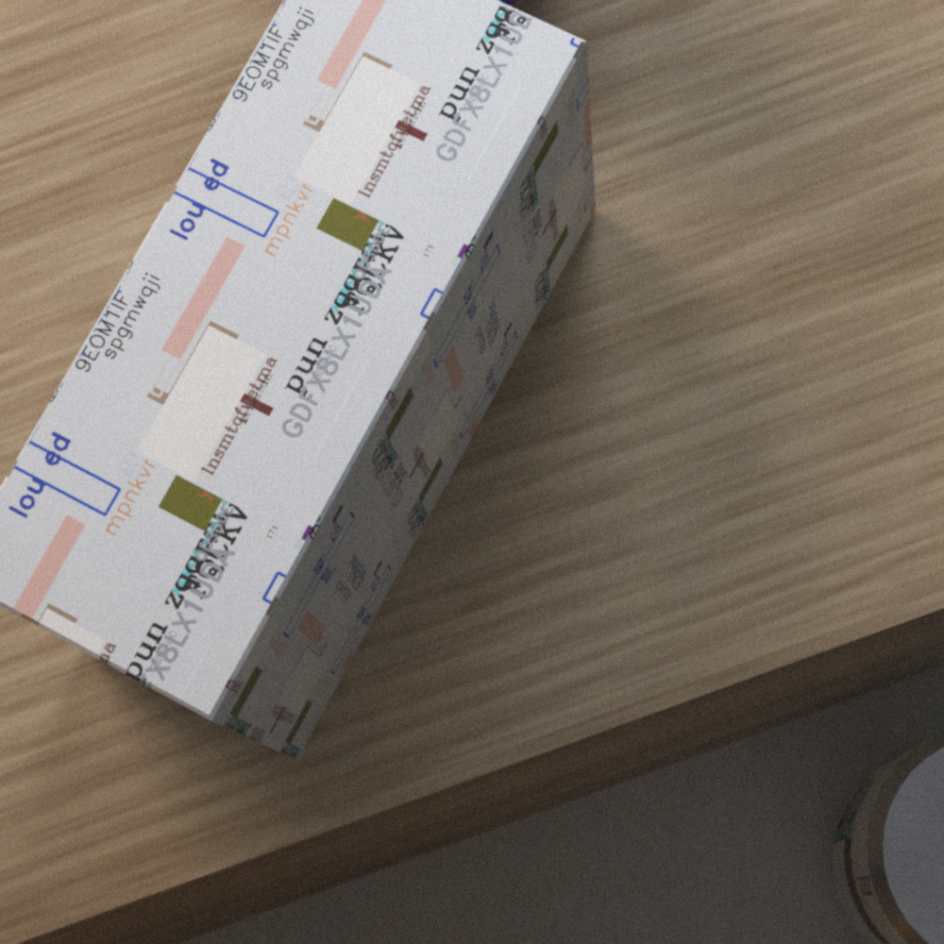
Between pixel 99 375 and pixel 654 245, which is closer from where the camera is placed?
pixel 99 375

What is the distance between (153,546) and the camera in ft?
1.28

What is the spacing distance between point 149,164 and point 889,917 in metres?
0.29

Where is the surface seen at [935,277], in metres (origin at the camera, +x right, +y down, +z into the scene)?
(0.115, -0.048, 0.494)

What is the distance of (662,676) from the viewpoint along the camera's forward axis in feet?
1.57

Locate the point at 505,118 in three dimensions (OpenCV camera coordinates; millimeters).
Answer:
(7, -72, 404)

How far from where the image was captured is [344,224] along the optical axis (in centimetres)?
40.2

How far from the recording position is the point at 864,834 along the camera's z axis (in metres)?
0.58

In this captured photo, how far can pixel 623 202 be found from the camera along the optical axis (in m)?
0.51

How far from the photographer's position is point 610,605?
0.48 m

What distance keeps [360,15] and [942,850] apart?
29.8cm

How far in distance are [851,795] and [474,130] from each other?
1.154 ft

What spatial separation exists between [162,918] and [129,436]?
208mm

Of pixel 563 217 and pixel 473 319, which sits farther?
pixel 563 217

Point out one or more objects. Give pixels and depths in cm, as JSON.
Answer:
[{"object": "box", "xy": [302, 353], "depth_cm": 39.7}]

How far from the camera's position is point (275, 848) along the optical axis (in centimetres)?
47.7

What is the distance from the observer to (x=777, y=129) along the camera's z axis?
1.660 feet

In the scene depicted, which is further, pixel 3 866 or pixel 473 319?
pixel 3 866
